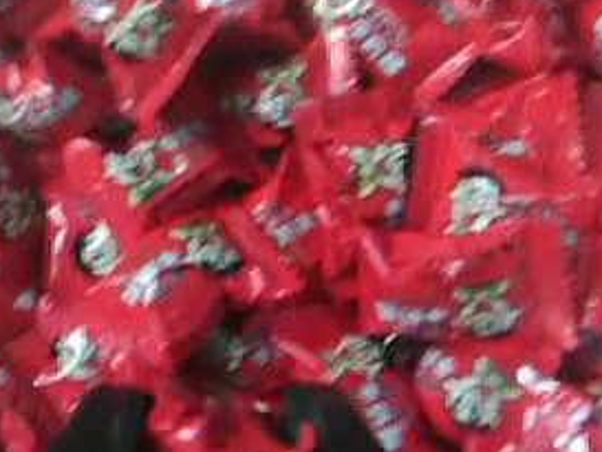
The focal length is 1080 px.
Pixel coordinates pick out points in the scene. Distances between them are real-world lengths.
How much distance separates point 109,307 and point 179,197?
2.7cm

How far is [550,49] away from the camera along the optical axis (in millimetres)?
230

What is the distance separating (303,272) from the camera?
23.2 centimetres

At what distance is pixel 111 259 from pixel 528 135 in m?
0.09

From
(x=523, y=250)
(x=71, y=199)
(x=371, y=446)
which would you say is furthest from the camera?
(x=71, y=199)

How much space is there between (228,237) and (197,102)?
0.102 feet

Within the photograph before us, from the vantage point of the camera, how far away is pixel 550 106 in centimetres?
23.0

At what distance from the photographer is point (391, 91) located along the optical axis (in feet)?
0.77

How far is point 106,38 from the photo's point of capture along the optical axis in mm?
222

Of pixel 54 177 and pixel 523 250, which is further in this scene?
pixel 54 177

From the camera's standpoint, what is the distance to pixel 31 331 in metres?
0.23

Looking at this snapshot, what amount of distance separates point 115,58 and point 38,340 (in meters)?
0.06

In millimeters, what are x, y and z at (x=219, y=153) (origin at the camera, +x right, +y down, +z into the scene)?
(-18, -16, 236)

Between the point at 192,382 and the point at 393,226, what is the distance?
0.174 feet

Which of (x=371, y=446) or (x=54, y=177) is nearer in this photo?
(x=371, y=446)

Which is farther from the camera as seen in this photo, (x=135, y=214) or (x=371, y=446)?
(x=135, y=214)

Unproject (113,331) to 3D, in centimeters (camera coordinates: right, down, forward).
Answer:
(-3.8, 2.2, 22.0)

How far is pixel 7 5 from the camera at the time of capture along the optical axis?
0.23 m

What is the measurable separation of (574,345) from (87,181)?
105 millimetres

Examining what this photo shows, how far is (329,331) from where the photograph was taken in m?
0.23

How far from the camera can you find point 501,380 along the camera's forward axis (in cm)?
22.6

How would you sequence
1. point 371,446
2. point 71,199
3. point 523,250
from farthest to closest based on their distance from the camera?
point 71,199, point 523,250, point 371,446

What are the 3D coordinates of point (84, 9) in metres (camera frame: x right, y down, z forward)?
(-0.045, -0.046, 0.225)
